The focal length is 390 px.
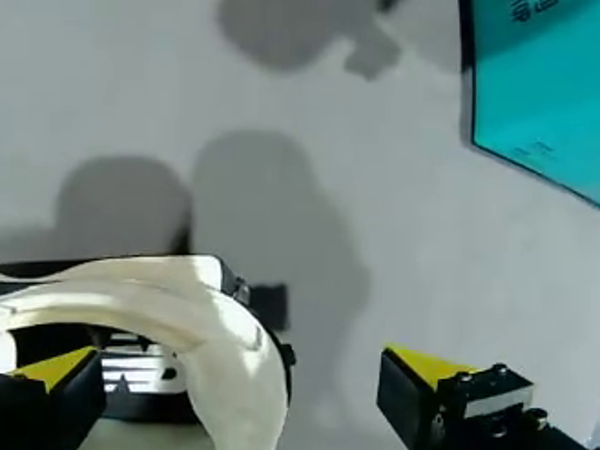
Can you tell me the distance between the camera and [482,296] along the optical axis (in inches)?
10.25

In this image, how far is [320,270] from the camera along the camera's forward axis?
21.9 centimetres

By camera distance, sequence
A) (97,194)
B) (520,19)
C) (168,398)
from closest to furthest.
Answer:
1. (168,398)
2. (97,194)
3. (520,19)

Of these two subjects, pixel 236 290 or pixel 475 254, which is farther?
pixel 475 254

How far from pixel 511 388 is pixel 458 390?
0.01 metres

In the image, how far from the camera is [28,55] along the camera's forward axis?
0.539 ft

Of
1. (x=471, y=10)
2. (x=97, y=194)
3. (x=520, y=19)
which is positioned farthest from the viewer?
(x=471, y=10)

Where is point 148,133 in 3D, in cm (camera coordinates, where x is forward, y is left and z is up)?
(18.9, 7.9, 4.8)

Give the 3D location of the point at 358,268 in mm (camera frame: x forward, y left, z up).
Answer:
(227, -35, -26)

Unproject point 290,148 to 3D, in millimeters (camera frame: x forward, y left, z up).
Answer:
(213, 5, 43)

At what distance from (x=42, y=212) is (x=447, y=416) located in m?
0.20

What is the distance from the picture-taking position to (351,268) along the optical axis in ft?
0.74

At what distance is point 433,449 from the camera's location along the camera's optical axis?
72 mm

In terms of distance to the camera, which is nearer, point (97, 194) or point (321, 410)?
point (97, 194)

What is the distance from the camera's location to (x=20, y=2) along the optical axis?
160 millimetres

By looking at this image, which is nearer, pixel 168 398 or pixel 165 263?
pixel 168 398

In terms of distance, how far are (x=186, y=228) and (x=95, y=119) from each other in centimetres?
7.8

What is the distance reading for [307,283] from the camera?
21.7cm

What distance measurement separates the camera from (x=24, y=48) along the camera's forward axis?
16.3 cm

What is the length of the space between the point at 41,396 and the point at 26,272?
13.9 centimetres

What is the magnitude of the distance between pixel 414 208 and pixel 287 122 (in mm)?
97

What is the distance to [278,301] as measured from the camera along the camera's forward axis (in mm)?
212

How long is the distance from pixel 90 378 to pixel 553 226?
34.9 cm
